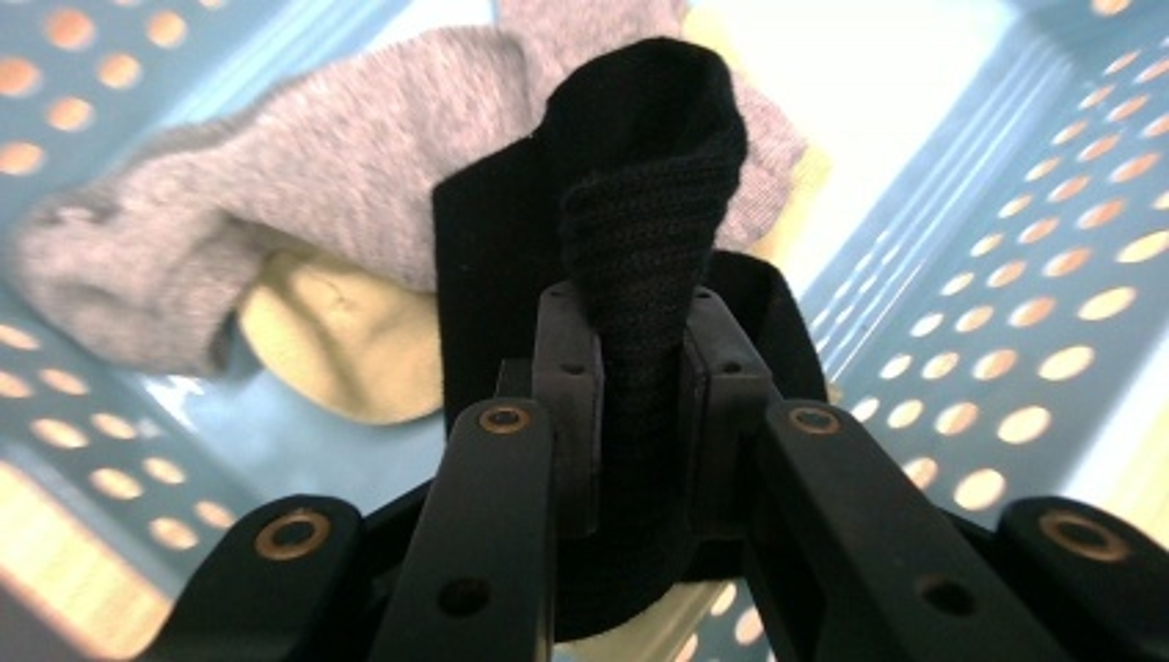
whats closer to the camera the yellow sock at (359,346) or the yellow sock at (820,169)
the yellow sock at (359,346)

